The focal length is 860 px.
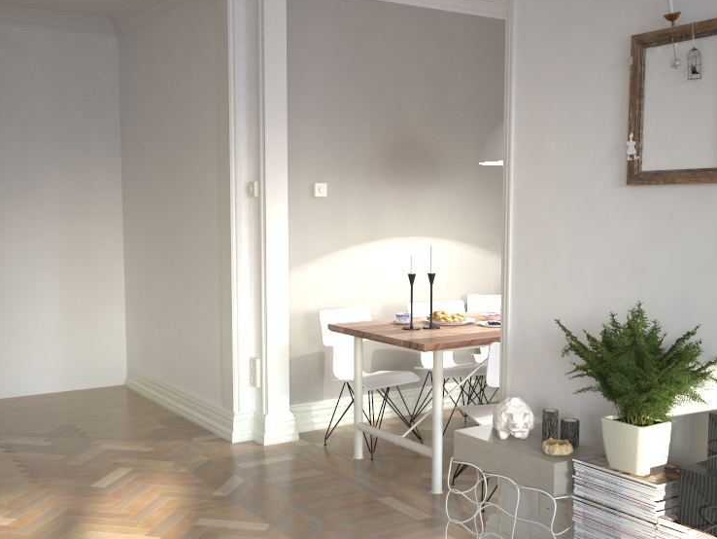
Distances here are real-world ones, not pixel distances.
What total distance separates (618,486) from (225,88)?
10.9 feet

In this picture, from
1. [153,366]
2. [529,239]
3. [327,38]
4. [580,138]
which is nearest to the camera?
[580,138]

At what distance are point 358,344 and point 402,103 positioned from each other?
1.77 meters

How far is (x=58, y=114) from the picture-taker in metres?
6.33

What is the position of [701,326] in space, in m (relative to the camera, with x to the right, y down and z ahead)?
(1.03, 0.17, 2.60)

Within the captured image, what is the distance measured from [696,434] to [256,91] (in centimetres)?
322

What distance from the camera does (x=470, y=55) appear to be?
590 cm

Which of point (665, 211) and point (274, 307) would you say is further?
point (274, 307)

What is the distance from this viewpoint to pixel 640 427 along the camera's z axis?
2495 millimetres

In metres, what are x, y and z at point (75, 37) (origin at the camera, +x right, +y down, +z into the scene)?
(-2.09, -1.71, 6.37)

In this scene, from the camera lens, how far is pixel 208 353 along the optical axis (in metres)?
5.37

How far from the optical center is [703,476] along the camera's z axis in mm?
2324

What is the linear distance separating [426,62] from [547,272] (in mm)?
2932

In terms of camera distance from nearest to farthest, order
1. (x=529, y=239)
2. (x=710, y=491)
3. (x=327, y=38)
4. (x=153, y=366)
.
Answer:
(x=710, y=491), (x=529, y=239), (x=327, y=38), (x=153, y=366)

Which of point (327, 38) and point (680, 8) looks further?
point (327, 38)

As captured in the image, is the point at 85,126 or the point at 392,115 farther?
the point at 85,126

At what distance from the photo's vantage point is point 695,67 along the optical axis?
2.58m

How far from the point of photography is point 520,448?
2876mm

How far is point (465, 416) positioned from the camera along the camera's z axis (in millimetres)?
5561

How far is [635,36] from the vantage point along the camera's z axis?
2.75 metres

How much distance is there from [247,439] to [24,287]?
232 centimetres

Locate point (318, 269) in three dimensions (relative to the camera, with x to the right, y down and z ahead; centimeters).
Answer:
(-25, 0, 533)

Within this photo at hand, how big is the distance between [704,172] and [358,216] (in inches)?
122
